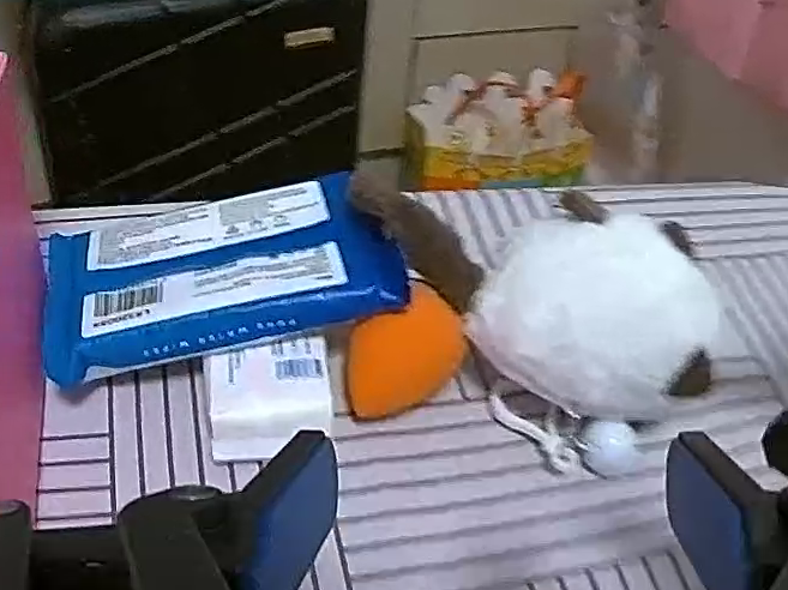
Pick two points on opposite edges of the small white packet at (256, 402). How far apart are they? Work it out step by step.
Actual size: about 4.0 cm
Edge pixels: (207, 409), (332, 392)
Apparent size = sqrt((332 - 207)^2 + (409 - 392)^2) = 126 px
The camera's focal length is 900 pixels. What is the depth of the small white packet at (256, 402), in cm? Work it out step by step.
Depth = focal length * actual size / apparent size = 900 * 4.0 / 126 = 28.6 cm
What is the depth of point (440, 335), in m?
0.291
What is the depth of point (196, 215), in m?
0.313
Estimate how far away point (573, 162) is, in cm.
125.7
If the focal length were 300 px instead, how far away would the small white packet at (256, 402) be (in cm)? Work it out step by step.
Depth = focal length * actual size / apparent size = 300 * 4.0 / 126 = 9.5 cm
